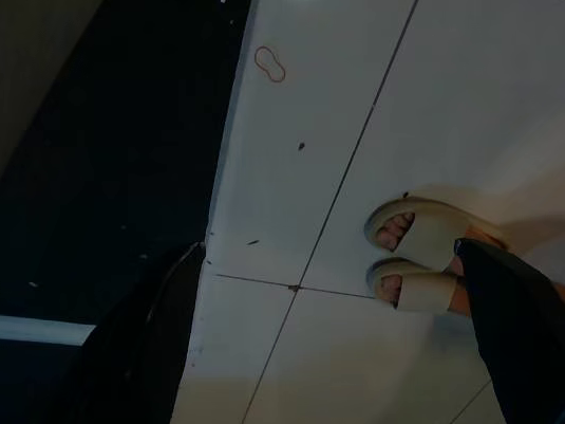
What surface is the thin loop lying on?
Floor

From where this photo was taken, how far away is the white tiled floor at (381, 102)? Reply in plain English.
Maybe 58.4 cm.

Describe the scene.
A dim view looks down on a pale tiled floor beside a much darker area on the left. Someone's feet in pale open-toed sandals are on the right, and a thin orange loop and small dark bits lie on the tiles. Two dark gripper fingers reach in from the lower edges.

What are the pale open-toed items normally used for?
Walking

